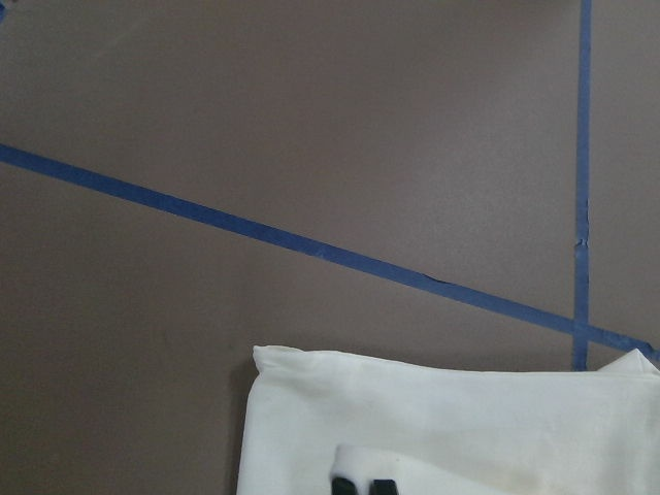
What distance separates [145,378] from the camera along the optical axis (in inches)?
9.29

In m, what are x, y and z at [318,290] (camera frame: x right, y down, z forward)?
(-0.007, 0.023, 0.270)

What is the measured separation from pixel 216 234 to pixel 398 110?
15.3cm

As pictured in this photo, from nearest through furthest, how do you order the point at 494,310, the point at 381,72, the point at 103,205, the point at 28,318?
the point at 28,318, the point at 103,205, the point at 494,310, the point at 381,72

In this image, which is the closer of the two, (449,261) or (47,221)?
(47,221)

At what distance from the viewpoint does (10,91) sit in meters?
0.278

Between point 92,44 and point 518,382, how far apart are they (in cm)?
32.4

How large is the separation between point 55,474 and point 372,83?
0.291 metres

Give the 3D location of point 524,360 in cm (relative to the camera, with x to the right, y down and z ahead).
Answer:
(11.3, 6.4, 28.0)

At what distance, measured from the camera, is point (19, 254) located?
0.245m

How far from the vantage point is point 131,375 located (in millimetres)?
235

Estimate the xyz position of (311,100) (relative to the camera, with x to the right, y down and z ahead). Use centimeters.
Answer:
(-1.2, -9.9, 31.8)

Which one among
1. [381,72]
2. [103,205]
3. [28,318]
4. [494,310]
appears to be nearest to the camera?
[28,318]

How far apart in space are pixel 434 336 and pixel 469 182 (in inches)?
4.33

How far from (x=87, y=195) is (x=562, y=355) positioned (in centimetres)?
28.9

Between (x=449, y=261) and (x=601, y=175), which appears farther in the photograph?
(x=601, y=175)

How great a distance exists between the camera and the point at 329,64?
332 millimetres

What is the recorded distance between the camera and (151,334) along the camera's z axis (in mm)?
244

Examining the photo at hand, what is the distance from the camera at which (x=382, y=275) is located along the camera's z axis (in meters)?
0.281

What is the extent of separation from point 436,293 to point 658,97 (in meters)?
0.274

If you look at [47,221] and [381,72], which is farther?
[381,72]

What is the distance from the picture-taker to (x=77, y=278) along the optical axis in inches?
9.72

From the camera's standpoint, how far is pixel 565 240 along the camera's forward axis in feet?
1.041
